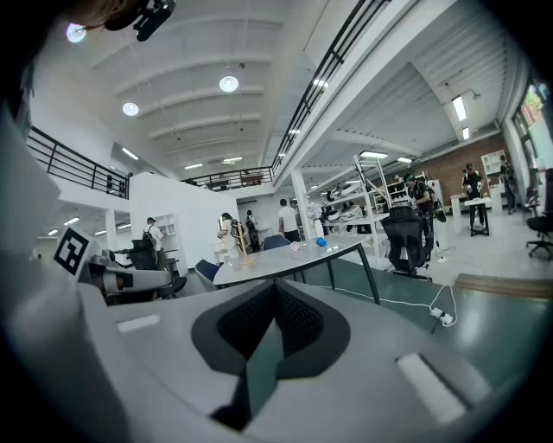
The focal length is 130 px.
depth from camera for the spot at pixel (344, 119)
[meters]
around 1.72 metres
How far is the spot at pixel (341, 238) from me, looking through this camera? [meters]
around 1.15 metres
Check: the spot at pixel (200, 168) nearer than 17 metres to camera? Answer yes or no.
yes
I'd like to know the distance between the spot at pixel (341, 238) and the spot at pixel (344, 119). [meters]
around 1.94 metres
Compared to the spot at pixel (263, 124), how much farther from the lens is the spot at pixel (169, 175)? [meters]
around 1.09 metres
I'd like the distance from the camera to the spot at pixel (174, 168). [meters]
around 6.95 metres
